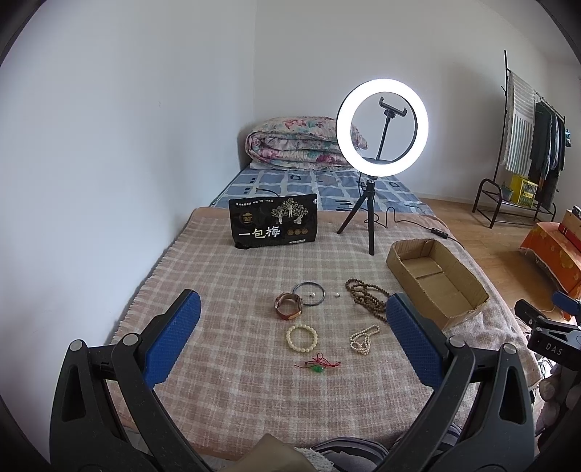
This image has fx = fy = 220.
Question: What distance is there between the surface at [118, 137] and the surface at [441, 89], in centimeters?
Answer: 221.5

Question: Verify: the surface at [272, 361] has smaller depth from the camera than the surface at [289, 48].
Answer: Yes.

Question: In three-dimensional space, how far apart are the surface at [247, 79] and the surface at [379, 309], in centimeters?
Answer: 154.8

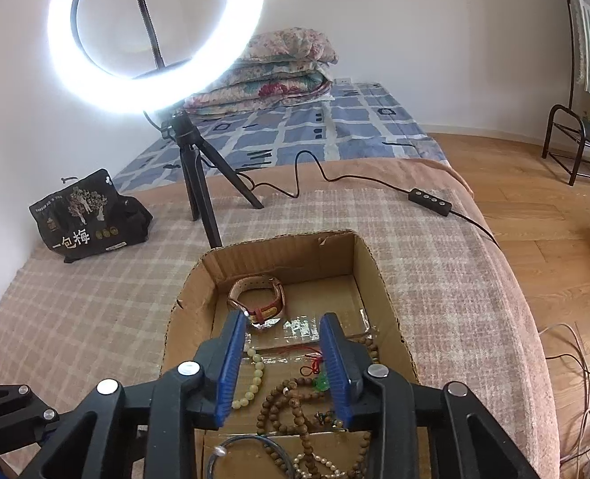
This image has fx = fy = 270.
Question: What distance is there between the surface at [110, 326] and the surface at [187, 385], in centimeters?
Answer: 30.9

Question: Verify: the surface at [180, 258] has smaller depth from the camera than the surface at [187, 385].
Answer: No.

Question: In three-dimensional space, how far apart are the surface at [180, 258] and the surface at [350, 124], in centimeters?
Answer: 60.9

